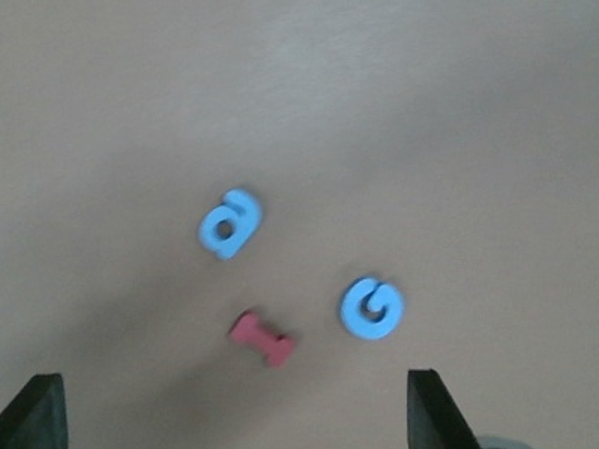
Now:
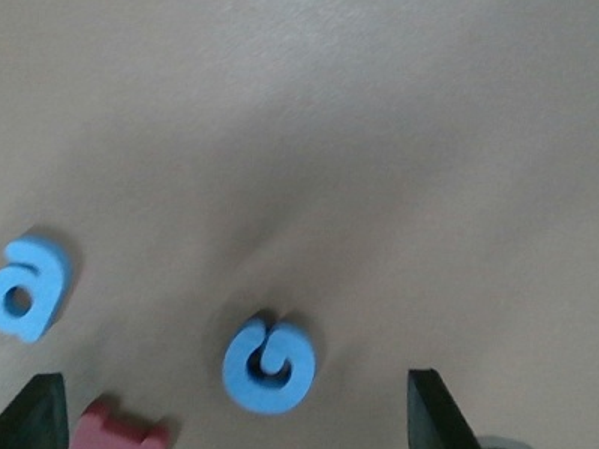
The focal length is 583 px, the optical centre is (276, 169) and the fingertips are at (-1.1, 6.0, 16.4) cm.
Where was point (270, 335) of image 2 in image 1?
[377, 287]
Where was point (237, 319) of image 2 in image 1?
[357, 272]
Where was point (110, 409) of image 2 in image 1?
[260, 314]
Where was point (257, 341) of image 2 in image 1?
[368, 289]
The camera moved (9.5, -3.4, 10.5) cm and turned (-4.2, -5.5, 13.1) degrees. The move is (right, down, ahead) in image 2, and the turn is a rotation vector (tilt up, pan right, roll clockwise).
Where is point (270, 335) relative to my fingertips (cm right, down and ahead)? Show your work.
In image 1: (377, 287)
Lens distortion: small
With the camera's turn undone = (377, 287) rotated by (4.2, 5.5, -13.1) degrees = (454, 213)
Disparity in x = 454 − 270 = 184 px
Pixels from centre = 454 − 276 = 178 px
Depth = (focal length × move right − pixels from centre × move ahead) ÷ disparity = (583 × 9.5 − 178 × 10.5) ÷ 184 = (5538.5 − 1869) ÷ 184 = 3669.5 ÷ 184 = 19.9 cm
Right of the camera = (x − centre x) × depth ÷ focal length = (270 − 276) × 19.9 ÷ 583 = -0.2 cm
Down from the camera = (y − centre y) × depth ÷ focal length = (335 − 169) × 19.9 ÷ 583 = 5.7 cm
Offset = (right, down, depth) − fingertips = (-0.2, 5.7, 19.9) − (-1.1, 6.0, 16.4) = (0.9, -0.3, 3.5) cm
Between the fingers? no
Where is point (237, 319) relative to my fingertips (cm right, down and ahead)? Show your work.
In image 1: (357, 272)
Lens distortion: small
With the camera's turn undone = (357, 272) rotated by (4.2, 5.5, -13.1) degrees = (430, 203)
Disparity in x = 430 − 237 = 193 px
Pixels from centre = 430 − 276 = 154 px
Depth = (focal length × move right − pixels from centre × move ahead) ÷ disparity = (583 × 9.5 − 154 × 10.5) ÷ 193 = (5538.5 − 1617) ÷ 193 = 3921.5 ÷ 193 = 20.3 cm
Right of the camera = (x − centre x) × depth ÷ focal length = (237 − 276) × 20.3 ÷ 583 = -1.4 cm
Down from the camera = (y − centre y) × depth ÷ focal length = (319 − 169) × 20.3 ÷ 583 = 5.2 cm
Offset = (right, down, depth) − fingertips = (-1.4, 5.2, 20.3) − (-1.1, 6.0, 16.4) = (-0.3, -0.8, 3.9) cm
Between the fingers? no
